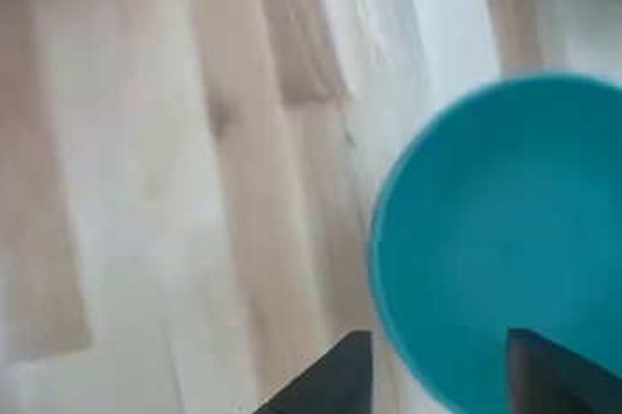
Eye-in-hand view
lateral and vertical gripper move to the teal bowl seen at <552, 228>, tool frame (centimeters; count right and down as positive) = 7.4, 3.4
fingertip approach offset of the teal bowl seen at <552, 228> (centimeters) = 17.8
